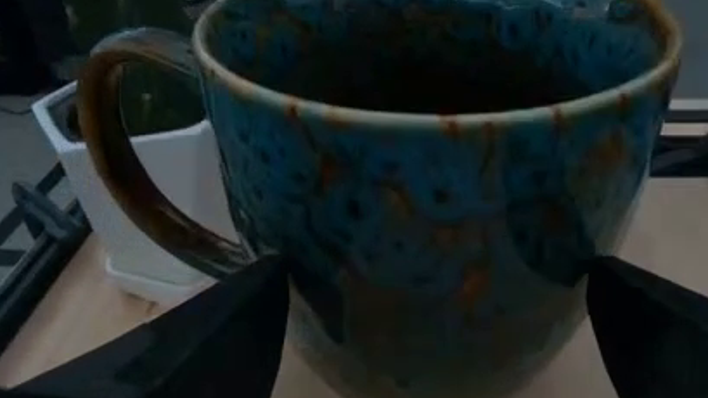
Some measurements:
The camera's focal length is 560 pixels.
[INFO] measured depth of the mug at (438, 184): 0.084m
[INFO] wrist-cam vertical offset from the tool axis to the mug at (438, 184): up 0.027m
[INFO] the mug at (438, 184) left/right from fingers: left 0.004m
